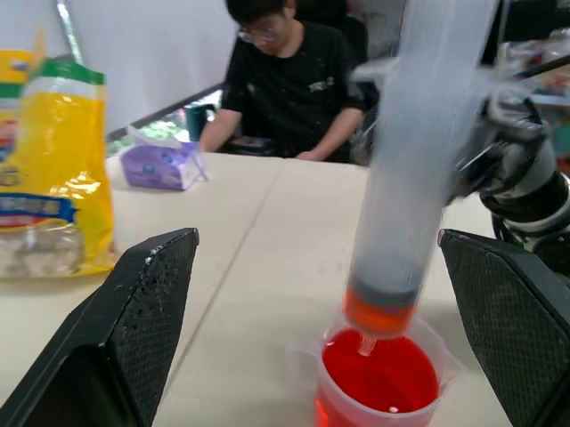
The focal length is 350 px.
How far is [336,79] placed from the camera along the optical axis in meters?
1.089

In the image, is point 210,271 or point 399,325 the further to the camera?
point 210,271

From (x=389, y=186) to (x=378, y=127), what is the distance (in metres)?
0.023

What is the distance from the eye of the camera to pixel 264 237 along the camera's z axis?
513 millimetres

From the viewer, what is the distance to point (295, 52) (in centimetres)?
106.6

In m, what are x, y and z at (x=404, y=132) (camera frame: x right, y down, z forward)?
(0.043, -0.030, 0.123)

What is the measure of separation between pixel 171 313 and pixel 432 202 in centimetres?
10.0

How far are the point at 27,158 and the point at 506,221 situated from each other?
51.3cm

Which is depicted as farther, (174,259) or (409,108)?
(409,108)

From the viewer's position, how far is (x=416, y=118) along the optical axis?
0.395ft

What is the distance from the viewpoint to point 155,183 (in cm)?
62.9

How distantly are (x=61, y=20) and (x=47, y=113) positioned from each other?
0.709 m

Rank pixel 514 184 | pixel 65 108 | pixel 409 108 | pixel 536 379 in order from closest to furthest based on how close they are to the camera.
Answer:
pixel 536 379, pixel 409 108, pixel 514 184, pixel 65 108

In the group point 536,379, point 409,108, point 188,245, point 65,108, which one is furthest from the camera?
point 65,108

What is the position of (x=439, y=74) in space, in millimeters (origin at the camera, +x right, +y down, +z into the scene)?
(51, -47, 114)

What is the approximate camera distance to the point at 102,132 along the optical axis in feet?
1.461

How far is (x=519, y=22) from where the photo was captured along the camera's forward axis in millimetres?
168

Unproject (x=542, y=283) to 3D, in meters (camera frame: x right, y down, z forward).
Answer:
(0.049, 0.013, 0.066)

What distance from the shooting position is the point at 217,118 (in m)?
1.137

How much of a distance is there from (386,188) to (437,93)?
0.127ft

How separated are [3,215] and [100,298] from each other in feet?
1.455

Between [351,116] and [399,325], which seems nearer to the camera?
[399,325]

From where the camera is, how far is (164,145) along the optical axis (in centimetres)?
62.3
